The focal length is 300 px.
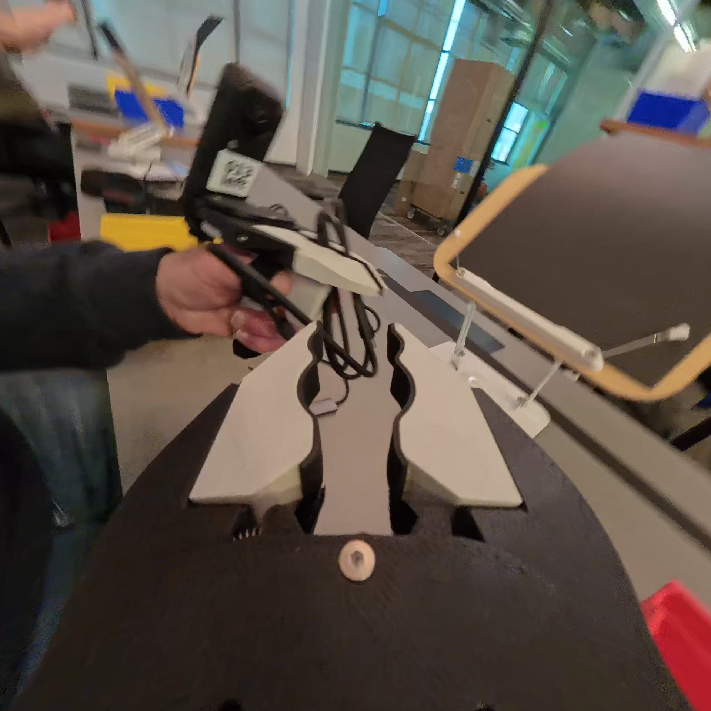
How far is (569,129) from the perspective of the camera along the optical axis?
426.4 cm

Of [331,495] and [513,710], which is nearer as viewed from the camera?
[513,710]

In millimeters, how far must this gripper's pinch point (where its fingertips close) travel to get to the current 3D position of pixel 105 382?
412

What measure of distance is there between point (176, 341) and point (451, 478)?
47.4cm

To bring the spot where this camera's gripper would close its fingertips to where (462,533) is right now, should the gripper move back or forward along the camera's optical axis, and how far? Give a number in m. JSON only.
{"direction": "back", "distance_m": 0.089}

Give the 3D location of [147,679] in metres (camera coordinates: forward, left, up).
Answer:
(0.038, 0.026, -0.041)

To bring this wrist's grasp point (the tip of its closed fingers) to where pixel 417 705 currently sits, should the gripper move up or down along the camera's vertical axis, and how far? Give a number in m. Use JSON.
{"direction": "down", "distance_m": 0.058}

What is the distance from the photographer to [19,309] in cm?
23.2

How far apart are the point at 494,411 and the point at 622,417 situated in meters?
0.688

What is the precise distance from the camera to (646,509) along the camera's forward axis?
41.6 cm

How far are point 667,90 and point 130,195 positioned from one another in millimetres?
1886

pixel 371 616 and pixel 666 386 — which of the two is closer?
pixel 371 616

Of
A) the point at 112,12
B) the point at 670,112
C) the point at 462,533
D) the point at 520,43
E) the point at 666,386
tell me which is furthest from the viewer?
the point at 520,43

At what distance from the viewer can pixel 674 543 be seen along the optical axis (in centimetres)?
38.5

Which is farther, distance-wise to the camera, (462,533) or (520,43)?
(520,43)

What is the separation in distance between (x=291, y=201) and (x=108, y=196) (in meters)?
0.625

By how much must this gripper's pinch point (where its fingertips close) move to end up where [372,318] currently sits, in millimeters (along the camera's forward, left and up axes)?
(479, -36, 64)

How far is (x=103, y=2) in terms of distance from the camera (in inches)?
119.56

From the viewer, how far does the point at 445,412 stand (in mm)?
84

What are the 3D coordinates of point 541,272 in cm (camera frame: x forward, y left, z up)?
(40.0, -25.0, 11.1)

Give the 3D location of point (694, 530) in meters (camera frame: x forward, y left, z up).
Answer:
(0.409, -0.465, -0.240)

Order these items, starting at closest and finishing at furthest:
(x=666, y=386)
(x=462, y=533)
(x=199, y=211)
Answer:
(x=462, y=533)
(x=199, y=211)
(x=666, y=386)

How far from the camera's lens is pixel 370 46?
440.5 cm

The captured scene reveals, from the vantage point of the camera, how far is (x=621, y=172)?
0.431 meters

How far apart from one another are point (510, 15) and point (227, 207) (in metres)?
6.855

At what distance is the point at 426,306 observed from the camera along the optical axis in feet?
2.398

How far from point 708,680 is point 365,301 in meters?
0.631
